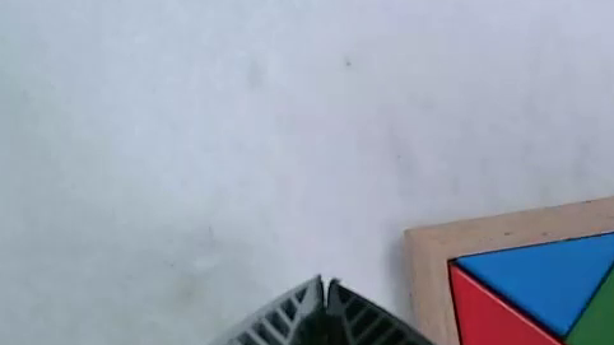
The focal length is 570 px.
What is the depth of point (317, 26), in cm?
17.4
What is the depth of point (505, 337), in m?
0.147
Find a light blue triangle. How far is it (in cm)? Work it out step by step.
Location: (550, 279)
Edge pixels: (543, 245), (557, 334)
Size in the image = √((557 - 543)² + (334 - 245)²) = 90 px
Physical size ≈ 2.3 cm
Distance = focal length × physical size / size in the image = 570 × 2.3 / 90 = 14.6 cm
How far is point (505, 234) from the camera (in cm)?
15.2
